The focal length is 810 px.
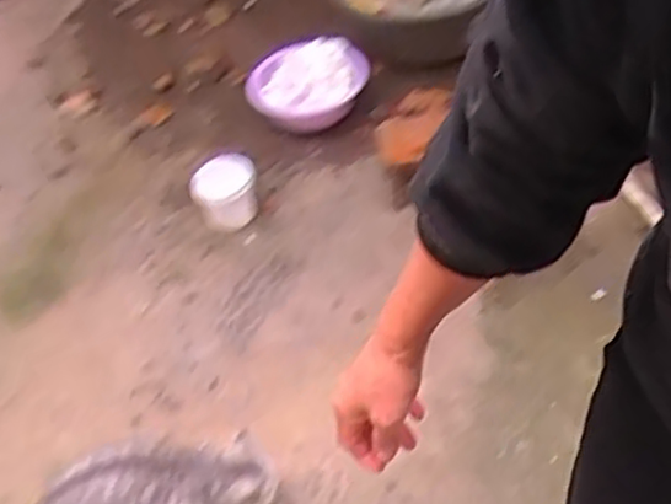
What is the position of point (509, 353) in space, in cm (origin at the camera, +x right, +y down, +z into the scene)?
(32.8, 19.2, 150.5)

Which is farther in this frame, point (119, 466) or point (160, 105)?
point (160, 105)

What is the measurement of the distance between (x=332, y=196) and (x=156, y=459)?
775 millimetres

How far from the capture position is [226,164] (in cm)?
175.9

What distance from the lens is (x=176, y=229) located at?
71.53 inches

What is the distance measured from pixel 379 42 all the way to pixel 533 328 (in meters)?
0.837

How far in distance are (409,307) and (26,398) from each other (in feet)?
3.864

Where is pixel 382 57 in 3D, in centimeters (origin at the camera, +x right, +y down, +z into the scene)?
(11.5, -46.7, 195.8)

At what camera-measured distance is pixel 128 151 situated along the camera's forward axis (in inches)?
77.41

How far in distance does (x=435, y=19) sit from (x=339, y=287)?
75.8 cm

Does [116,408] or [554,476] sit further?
[116,408]

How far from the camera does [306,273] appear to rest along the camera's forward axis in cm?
171.2

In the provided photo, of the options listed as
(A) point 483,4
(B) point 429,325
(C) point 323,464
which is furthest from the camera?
(A) point 483,4

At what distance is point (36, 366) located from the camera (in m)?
1.573

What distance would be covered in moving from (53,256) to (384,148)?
761mm

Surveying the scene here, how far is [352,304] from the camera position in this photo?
1.645m

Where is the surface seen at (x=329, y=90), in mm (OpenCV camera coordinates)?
(-12, -376, 1900)

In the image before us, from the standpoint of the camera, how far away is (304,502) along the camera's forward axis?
4.546 feet

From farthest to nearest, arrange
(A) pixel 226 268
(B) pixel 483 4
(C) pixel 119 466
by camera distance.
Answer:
(B) pixel 483 4
(A) pixel 226 268
(C) pixel 119 466

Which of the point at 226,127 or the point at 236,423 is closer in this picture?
the point at 236,423

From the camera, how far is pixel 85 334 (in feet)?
5.354

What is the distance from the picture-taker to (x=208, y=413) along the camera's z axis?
4.921 feet

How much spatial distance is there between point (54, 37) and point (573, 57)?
6.807 feet
